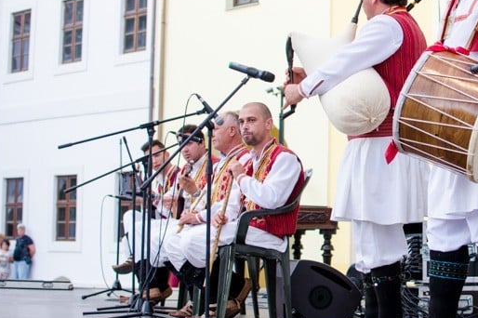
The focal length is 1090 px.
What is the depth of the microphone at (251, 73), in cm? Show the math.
Edge pixels: (228, 66), (274, 78)
True size parallel to the image plane ≈ 21.6 cm
Size in the image = √((274 - 228)² + (78 - 66)²) = 48 px
Depth = focal length × true size / size in the image = 1090 × 21.6 / 48 = 490.5 cm
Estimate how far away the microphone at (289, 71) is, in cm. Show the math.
Edge pixels: (290, 36), (288, 116)
True size parallel to the image plane ≈ 37.3 cm
Size in the image = √((290 - 288)² + (116 - 36)²) = 80 px
Depth = focal length × true size / size in the image = 1090 × 37.3 / 80 = 508.2 cm
